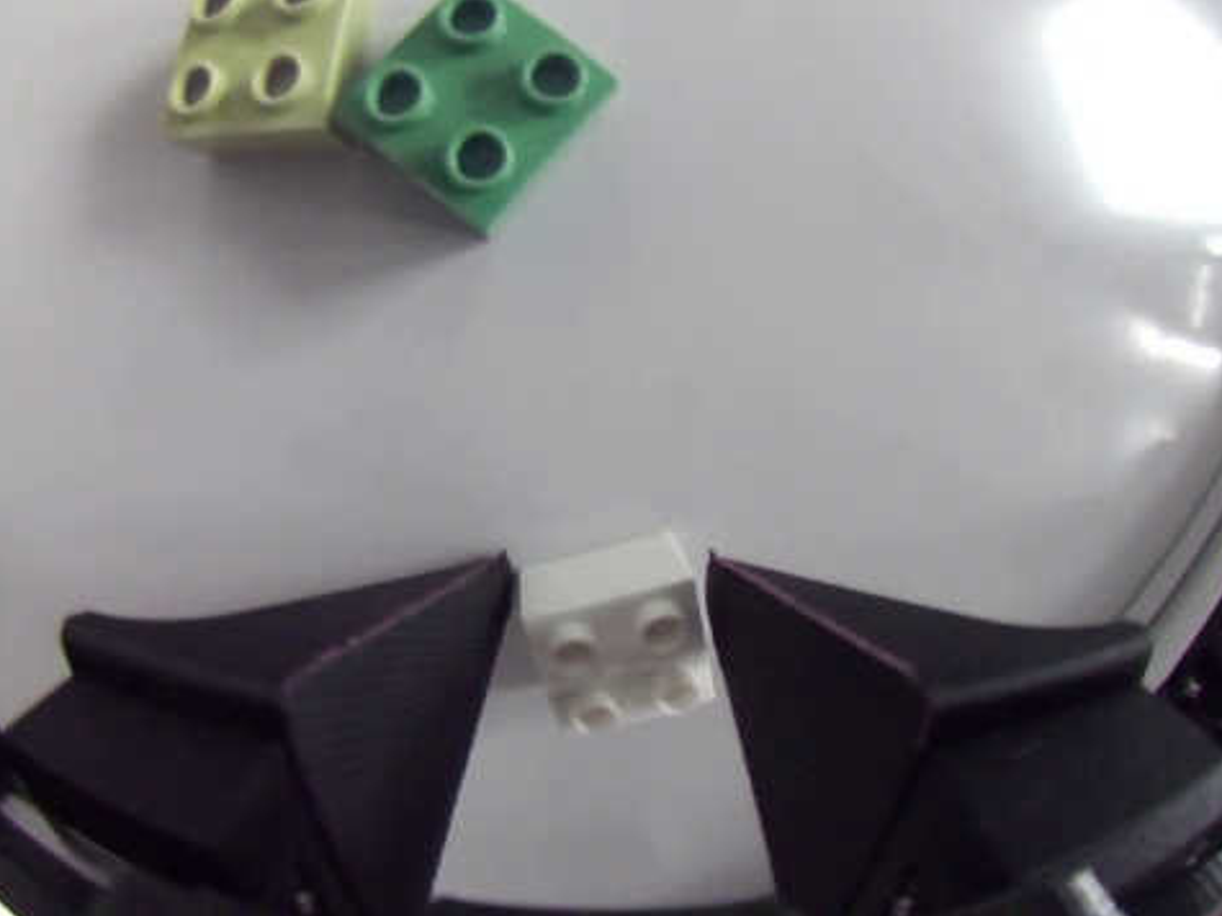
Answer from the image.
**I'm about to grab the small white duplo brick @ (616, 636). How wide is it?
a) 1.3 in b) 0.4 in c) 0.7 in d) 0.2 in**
a

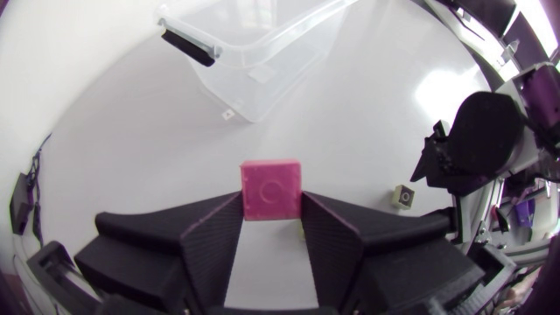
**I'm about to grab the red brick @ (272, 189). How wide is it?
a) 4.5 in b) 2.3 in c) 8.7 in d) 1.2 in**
d

